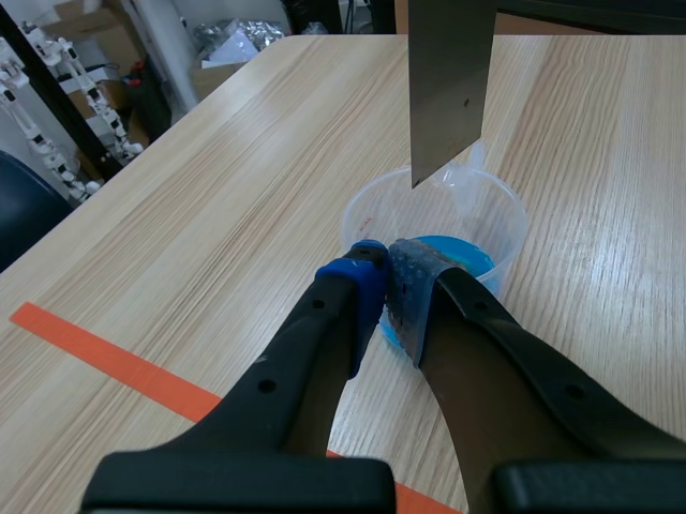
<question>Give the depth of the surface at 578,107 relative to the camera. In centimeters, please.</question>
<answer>40</answer>
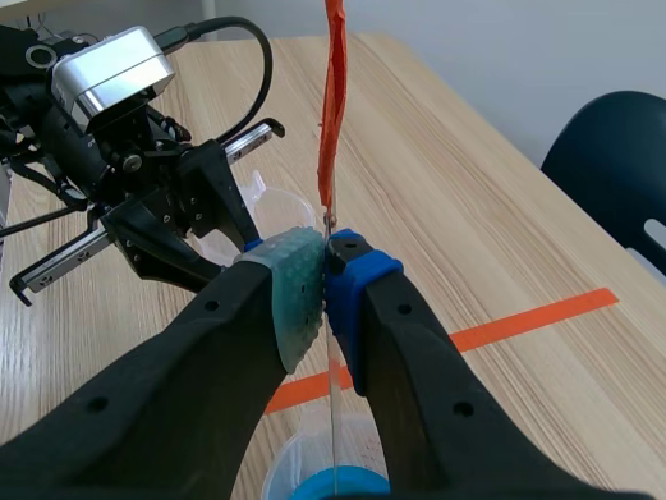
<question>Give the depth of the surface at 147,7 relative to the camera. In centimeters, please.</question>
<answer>140</answer>
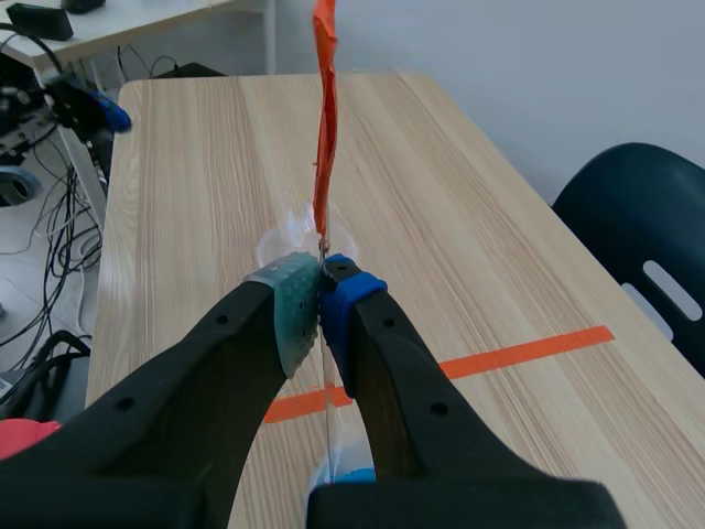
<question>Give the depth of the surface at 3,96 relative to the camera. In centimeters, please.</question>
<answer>37</answer>
